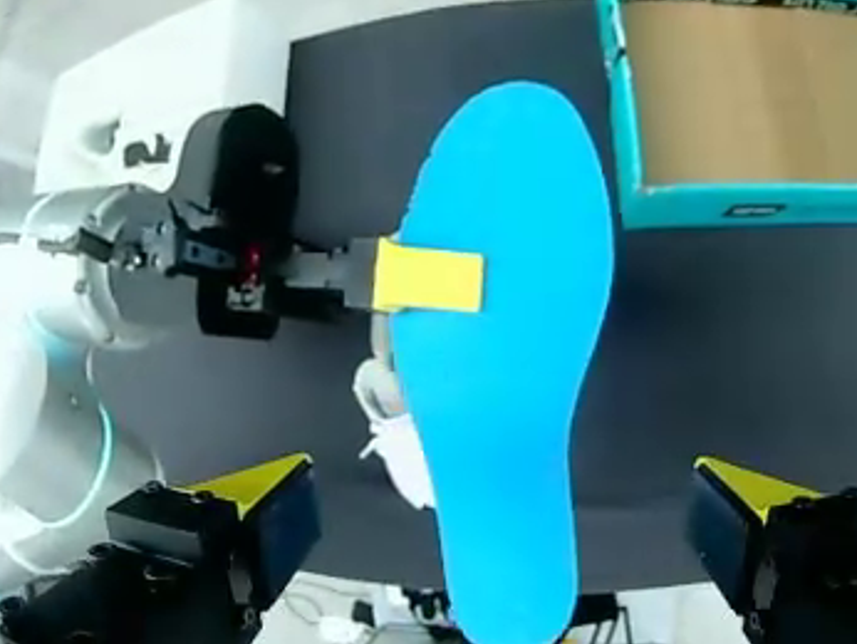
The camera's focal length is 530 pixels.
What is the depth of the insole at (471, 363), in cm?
21.0
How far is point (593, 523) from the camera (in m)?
0.525
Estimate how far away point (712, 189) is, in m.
0.387
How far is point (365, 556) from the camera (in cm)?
55.7
